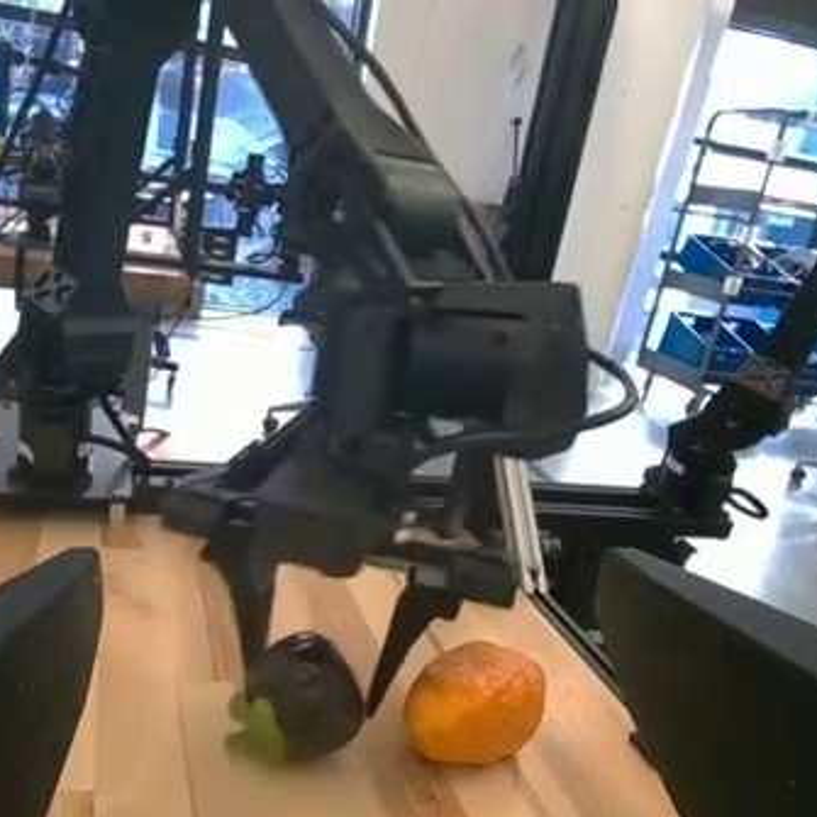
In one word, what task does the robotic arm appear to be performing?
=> Grasping
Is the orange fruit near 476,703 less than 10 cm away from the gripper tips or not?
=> No
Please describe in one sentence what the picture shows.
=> A black robotic arm positions its two-fingered gripper around a dark purple, eggplant-like object with a green end, beside an orange fruit-like object on a wooden table in a workspace with other robotic equipment.
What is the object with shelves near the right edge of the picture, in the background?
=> A wheeled cart holding blue bins
